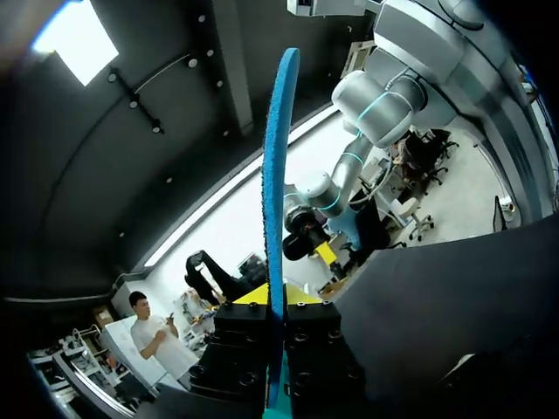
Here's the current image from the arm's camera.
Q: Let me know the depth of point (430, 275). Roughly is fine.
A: 0.4m or so.
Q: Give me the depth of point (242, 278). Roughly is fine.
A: The depth is 2.6m.
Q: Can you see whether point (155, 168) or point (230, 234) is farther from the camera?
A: I think point (230, 234).
